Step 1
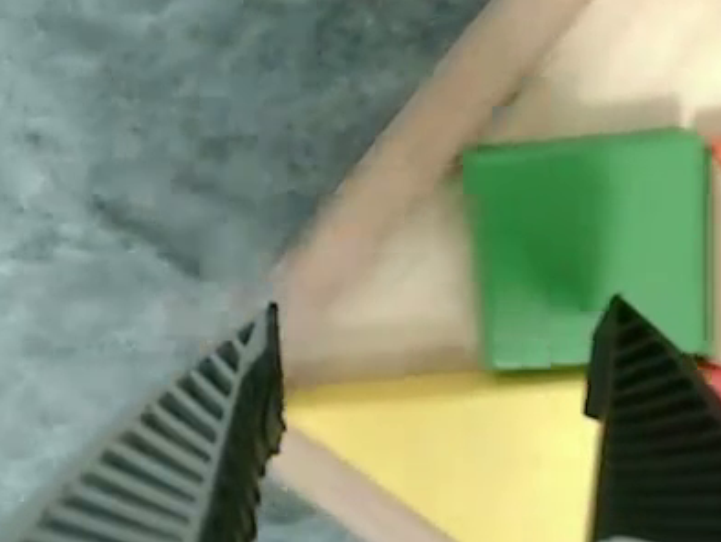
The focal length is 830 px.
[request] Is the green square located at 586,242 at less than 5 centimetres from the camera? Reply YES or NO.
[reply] NO
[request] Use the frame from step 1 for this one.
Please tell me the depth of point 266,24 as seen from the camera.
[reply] About 10.3 centimetres.
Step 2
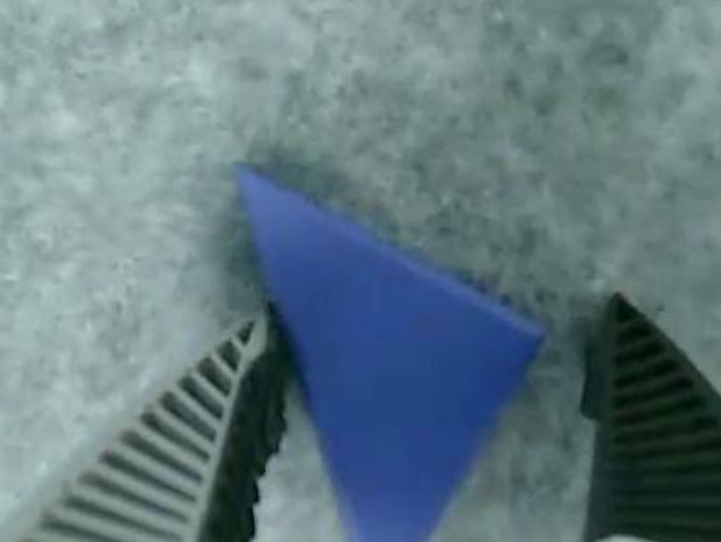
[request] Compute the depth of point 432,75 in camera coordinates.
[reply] It's 11.5 centimetres away.
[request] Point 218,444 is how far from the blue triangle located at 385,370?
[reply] They're about 2.6 centimetres apart.
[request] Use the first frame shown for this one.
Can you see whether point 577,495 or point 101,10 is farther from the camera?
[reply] Point 577,495 is farther.
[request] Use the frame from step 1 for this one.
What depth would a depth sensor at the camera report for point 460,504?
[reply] 13.4 centimetres or so.
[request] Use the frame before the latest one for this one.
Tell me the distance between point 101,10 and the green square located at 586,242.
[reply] I get 7.3 centimetres.
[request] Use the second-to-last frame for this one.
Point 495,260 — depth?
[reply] Looks like 12.1 centimetres.
